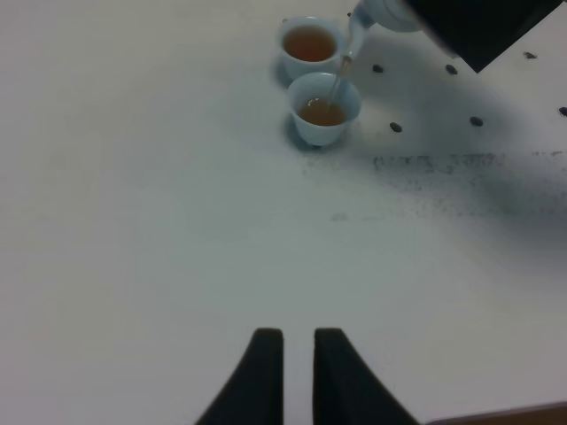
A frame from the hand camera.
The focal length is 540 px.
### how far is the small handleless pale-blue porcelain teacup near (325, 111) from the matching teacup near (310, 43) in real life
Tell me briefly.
6.8cm

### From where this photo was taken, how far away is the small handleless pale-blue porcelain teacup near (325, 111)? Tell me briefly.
I'd estimate 43.4cm.

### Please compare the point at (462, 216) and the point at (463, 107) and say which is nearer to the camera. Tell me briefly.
I'd say the point at (462, 216).

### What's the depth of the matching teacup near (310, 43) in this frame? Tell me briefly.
I'd say 46.0cm.

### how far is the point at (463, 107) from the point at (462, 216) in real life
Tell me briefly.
Best guess: 11.7cm.

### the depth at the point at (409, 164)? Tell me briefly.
Maybe 43.3cm.

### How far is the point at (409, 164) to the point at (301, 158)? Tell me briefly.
8.8cm or so.

